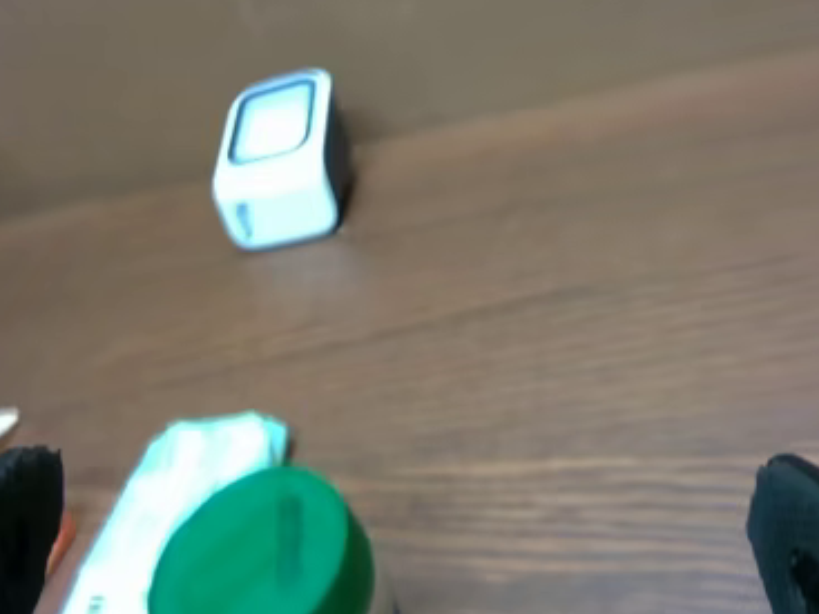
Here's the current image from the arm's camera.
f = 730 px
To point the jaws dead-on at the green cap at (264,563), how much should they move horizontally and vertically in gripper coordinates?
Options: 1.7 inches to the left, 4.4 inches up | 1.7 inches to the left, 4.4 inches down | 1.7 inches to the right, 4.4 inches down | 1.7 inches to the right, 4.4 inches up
1.7 inches to the left, 4.4 inches down
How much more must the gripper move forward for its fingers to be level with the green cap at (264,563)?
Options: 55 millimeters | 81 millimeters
81 millimeters
